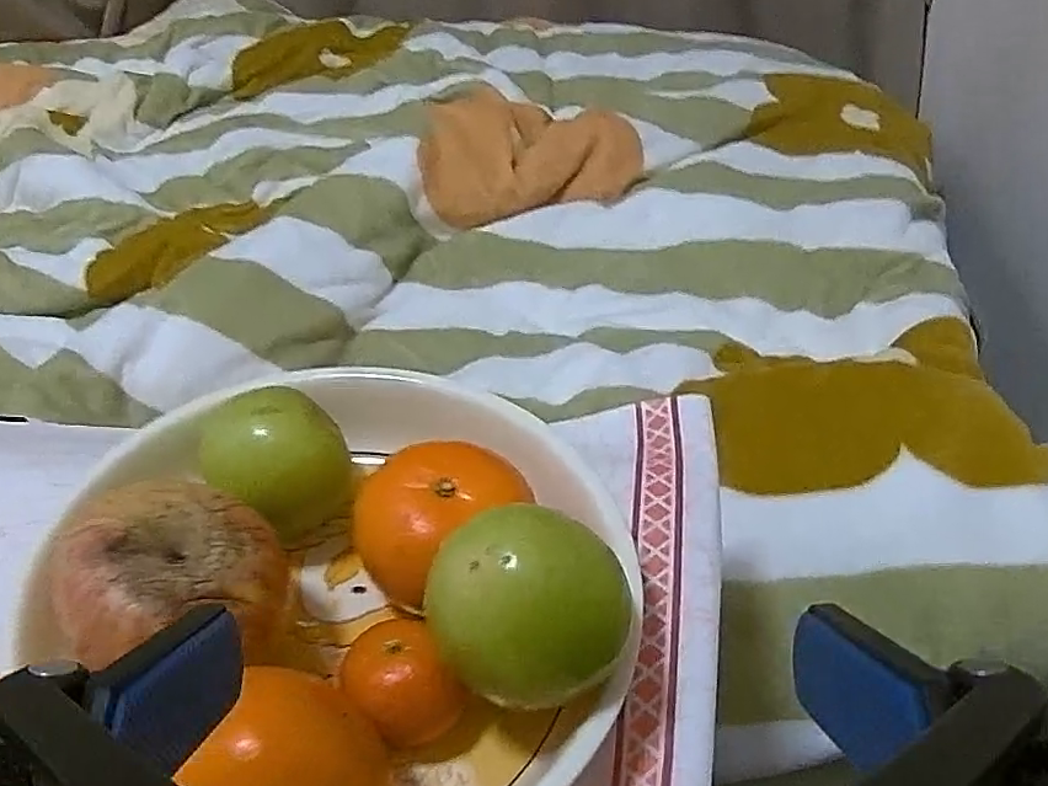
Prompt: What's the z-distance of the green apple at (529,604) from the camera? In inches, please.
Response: Close to 8.6 inches.

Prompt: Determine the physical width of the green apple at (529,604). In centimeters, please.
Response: Maybe 5.4 centimeters.

